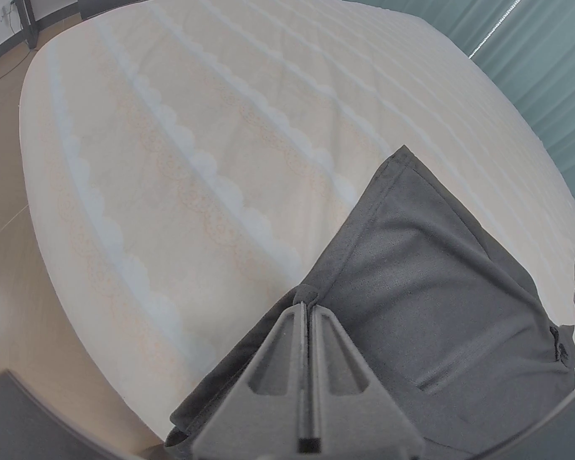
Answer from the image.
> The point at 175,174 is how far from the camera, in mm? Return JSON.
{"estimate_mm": 137}
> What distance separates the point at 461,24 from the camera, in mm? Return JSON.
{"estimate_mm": 665}
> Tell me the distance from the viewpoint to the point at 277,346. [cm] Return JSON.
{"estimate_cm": 6.9}
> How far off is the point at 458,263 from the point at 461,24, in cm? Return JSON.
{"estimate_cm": 155.6}
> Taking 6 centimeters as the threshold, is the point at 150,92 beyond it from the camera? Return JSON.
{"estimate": true}
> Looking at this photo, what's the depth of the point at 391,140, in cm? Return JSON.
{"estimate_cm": 20.2}
